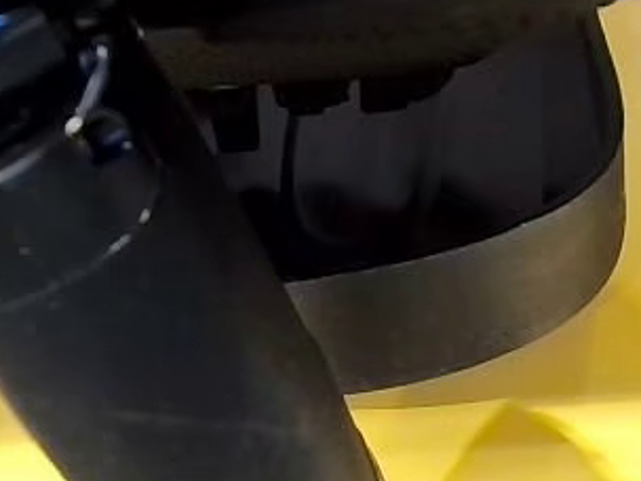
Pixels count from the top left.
Question: i need the depth for the surface at (494, 391)
[A] 28.7 centimetres [B] 7.0 centimetres [C] 3.5 centimetres [D] 14.2 centimetres
Answer: [D]

Question: i need the depth for the surface at (205, 36)
[A] 6.3 centimetres [B] 3.7 centimetres
Answer: [A]

Question: i need the depth for the surface at (169, 32)
[A] 6.2 centimetres [B] 2.9 centimetres
Answer: [A]

Question: i need the depth for the surface at (498, 376)
[A] 14.4 centimetres [B] 7.3 centimetres [C] 10.3 centimetres
Answer: [A]

Question: i need the depth for the surface at (315, 412)
[A] 1.5 centimetres [B] 3.1 centimetres [C] 0.7 centimetres [D] 6.4 centimetres
Answer: [D]

